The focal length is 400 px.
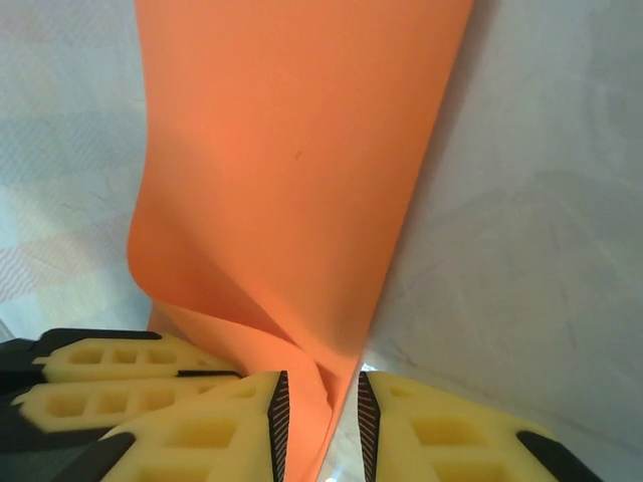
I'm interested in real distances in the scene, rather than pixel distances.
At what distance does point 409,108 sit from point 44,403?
4.73 inches

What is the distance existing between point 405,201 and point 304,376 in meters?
0.06

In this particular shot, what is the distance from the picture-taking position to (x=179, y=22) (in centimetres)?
10.3

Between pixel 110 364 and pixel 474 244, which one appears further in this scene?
pixel 110 364

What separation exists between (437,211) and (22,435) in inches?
4.41

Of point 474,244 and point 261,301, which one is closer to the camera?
point 474,244

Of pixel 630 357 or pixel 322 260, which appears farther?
pixel 322 260

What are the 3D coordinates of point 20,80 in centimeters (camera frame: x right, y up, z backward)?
(-13.8, 7.5, -18.2)

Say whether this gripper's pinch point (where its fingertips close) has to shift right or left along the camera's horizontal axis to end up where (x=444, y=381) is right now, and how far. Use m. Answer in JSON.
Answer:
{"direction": "right", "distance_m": 0.027}

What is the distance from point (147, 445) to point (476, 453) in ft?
0.16

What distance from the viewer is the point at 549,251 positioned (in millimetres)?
66

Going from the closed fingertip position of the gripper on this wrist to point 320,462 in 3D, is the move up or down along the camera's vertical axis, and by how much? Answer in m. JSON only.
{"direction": "down", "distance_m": 0.036}

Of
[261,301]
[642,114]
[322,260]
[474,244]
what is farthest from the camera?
[261,301]

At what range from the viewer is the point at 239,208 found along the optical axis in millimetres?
112

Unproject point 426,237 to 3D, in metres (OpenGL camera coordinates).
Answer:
(0.022, 0.001, -0.079)

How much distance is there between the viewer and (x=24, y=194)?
9.31 inches

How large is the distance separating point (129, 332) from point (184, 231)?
1.91 inches

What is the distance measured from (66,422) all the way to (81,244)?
0.403ft

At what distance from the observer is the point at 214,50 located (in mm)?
98

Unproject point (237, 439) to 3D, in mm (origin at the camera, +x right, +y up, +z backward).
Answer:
(-12, -31, -62)

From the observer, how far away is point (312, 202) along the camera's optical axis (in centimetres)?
9.5

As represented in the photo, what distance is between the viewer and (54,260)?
0.790 ft

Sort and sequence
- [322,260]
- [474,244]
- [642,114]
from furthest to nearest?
[322,260]
[474,244]
[642,114]

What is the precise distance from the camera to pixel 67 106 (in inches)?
6.31

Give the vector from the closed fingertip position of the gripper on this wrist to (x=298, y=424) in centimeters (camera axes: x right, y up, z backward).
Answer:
(-0.7, -2.3, -3.3)

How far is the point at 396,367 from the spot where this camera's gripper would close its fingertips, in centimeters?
1.9

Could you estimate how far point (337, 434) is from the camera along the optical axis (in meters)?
0.12
